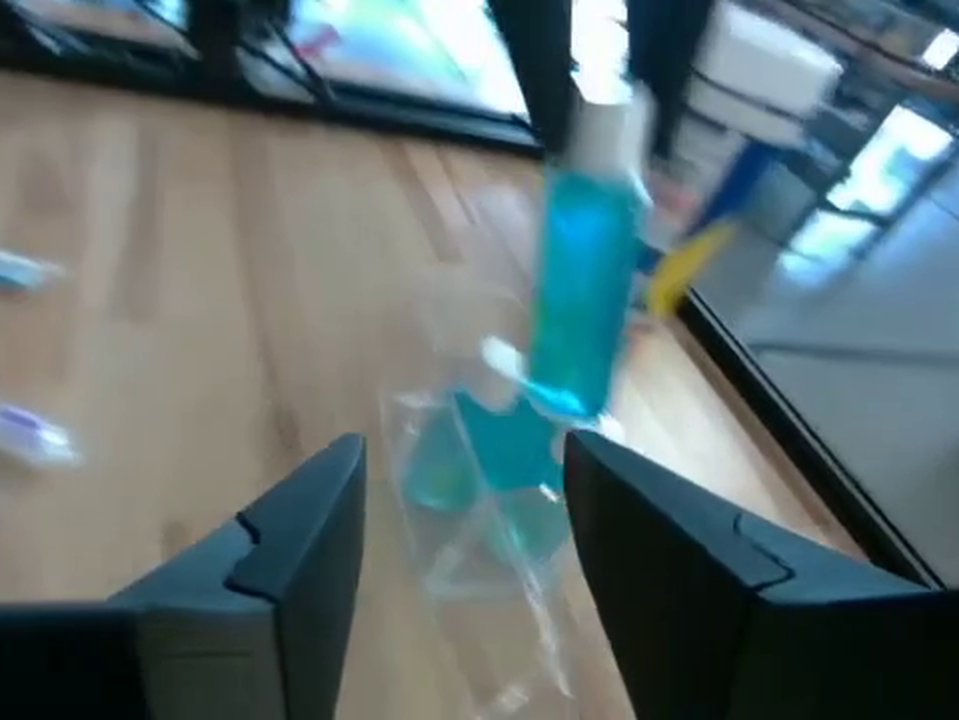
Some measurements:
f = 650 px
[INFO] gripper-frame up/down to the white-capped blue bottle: 3.4 centimetres up.
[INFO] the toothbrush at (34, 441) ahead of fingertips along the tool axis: 14.4 centimetres.
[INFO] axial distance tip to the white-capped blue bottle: 7.2 centimetres.
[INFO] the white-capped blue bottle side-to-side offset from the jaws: 3.4 centimetres to the right.
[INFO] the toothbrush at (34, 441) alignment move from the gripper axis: 17.1 centimetres to the left, 7.4 centimetres down.
